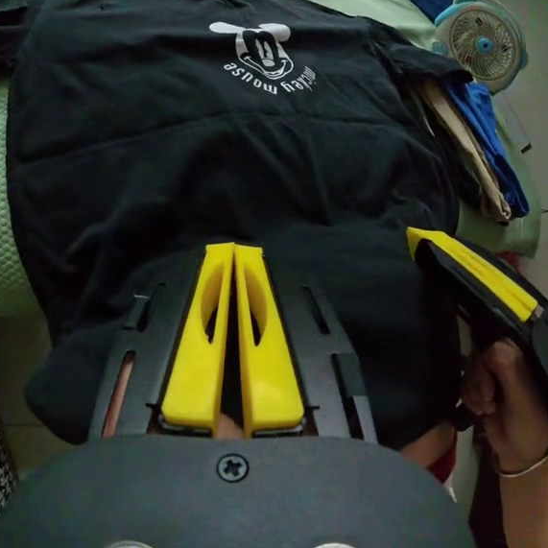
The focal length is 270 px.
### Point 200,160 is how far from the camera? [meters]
0.18 m.

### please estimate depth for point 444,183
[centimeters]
30 cm.

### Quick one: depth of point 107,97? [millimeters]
159 mm.

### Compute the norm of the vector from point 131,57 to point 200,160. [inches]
5 in.

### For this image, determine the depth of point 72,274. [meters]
0.15 m.

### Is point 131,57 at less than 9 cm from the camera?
No.

